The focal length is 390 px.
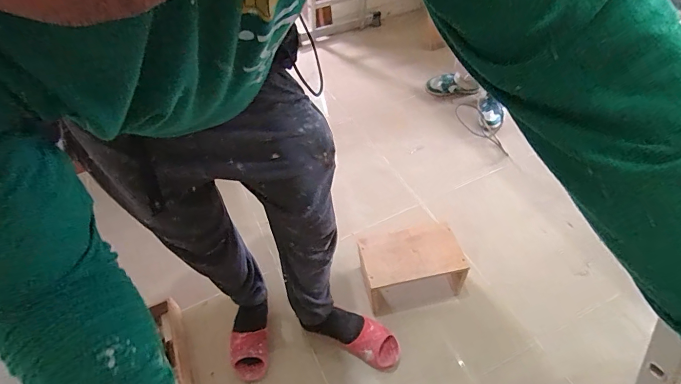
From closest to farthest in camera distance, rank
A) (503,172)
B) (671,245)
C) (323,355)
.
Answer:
(671,245), (323,355), (503,172)

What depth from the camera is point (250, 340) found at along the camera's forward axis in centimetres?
118.3

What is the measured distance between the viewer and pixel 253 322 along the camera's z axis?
1.228 m

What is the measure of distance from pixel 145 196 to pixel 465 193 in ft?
4.283

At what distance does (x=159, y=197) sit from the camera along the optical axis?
66.8 centimetres

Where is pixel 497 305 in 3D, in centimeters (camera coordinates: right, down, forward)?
(51.8, 37.2, 128.3)

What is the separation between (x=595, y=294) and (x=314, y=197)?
1.062 meters

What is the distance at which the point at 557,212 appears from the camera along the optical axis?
1.467 metres

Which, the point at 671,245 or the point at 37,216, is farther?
the point at 37,216

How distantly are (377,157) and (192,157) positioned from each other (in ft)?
3.967

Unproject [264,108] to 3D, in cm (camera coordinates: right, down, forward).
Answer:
(-13.0, -14.3, 66.5)

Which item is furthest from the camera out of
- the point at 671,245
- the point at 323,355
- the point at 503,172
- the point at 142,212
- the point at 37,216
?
the point at 503,172

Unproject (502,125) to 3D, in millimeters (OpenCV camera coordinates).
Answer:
(718, -292, 1723)

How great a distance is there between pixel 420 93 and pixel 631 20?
197.7 centimetres

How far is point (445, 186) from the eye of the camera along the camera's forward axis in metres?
1.694

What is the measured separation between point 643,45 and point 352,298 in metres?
1.202

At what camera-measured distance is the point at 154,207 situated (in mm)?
697

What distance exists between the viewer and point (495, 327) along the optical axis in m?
1.248

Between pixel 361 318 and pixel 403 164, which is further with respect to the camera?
pixel 403 164

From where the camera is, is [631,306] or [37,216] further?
[631,306]

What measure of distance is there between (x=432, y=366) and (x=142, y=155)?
3.408 feet

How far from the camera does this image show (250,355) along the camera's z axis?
3.798ft

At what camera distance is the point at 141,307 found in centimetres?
35.4
